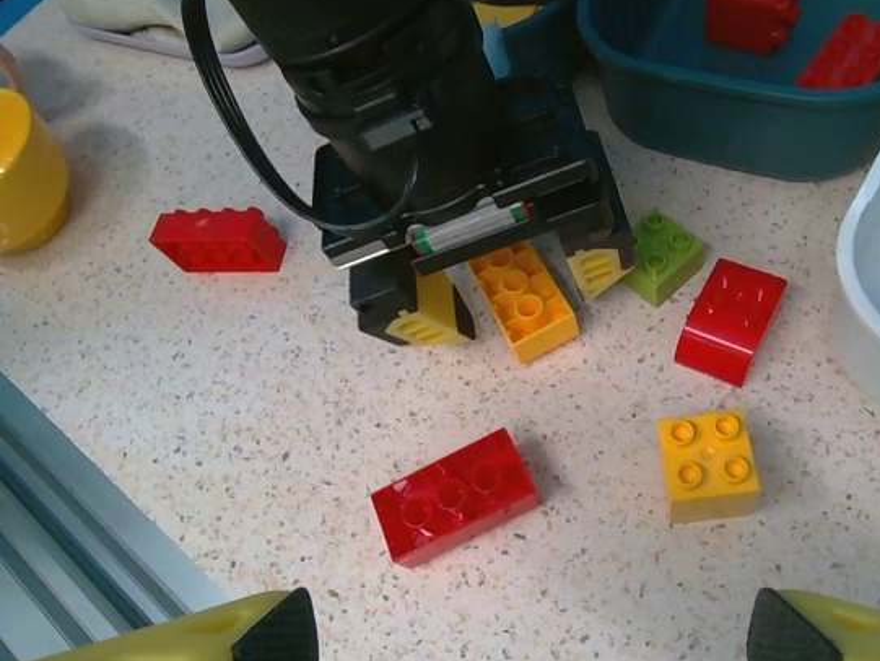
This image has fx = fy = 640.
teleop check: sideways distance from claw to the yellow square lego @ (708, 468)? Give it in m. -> 0.064 m to the right
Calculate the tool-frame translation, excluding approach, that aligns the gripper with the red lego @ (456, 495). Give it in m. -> 0.029 m to the left; 0.083 m down
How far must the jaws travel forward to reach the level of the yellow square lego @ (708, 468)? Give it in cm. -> 12.3 cm
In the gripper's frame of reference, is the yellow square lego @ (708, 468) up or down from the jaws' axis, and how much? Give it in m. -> 0.055 m down
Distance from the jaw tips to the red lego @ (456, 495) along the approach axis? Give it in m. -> 0.145 m
